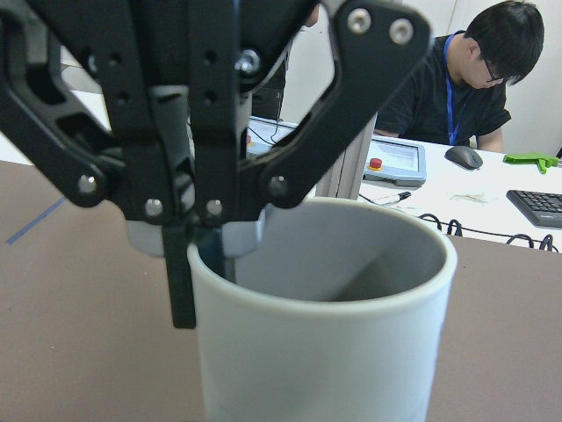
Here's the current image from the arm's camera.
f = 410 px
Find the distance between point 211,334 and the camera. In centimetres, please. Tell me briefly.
Point 211,334 lies at roughly 12.5 cm from the camera.

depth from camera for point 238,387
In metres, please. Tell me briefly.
The depth of point 238,387 is 0.123 m.

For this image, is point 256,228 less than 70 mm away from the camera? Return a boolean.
False

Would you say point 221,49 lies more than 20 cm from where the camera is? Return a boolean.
False

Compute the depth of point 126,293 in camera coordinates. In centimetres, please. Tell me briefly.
The distance from the camera to point 126,293 is 45.7 cm.

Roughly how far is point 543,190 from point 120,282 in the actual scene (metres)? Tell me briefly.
From point 543,190 to point 120,282 it is 1.036 m.

